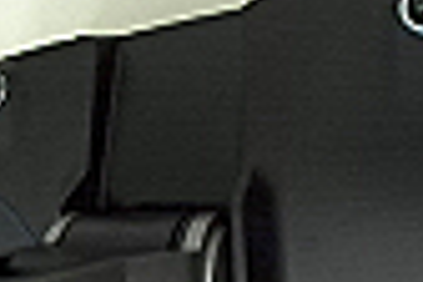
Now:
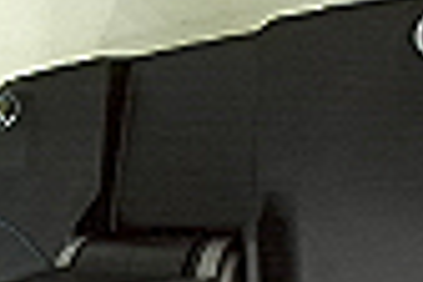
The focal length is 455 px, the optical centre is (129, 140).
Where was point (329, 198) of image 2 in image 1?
[314, 174]
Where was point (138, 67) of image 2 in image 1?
[124, 47]
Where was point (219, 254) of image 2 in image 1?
[204, 228]
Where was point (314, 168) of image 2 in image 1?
[299, 144]
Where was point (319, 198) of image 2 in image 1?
[304, 174]
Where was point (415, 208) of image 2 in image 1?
[398, 182]
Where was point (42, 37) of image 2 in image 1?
[29, 16]
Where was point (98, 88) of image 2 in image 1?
[84, 67]
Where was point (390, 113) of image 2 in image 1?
[374, 88]
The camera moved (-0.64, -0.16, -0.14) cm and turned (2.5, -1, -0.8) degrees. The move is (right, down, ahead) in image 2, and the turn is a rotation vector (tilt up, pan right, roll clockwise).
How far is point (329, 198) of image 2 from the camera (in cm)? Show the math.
Match in image 1: (314, 174)
Lens distortion: small
Without the rotation = (314, 174) rotated by (-2.5, 1, 0.8) degrees = (324, 197)
Disparity in x = 324 - 329 = -5 px, too small to triangulate
Depth by eye ≈ 41.9 cm
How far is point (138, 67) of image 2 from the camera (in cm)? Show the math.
Match in image 1: (124, 47)
Lens distortion: small
Without the rotation = (124, 47) rotated by (-2.5, 1, 0.8) degrees = (133, 68)
Disparity in x = 133 - 138 = -5 px, too small to triangulate
Depth by eye ≈ 63.1 cm
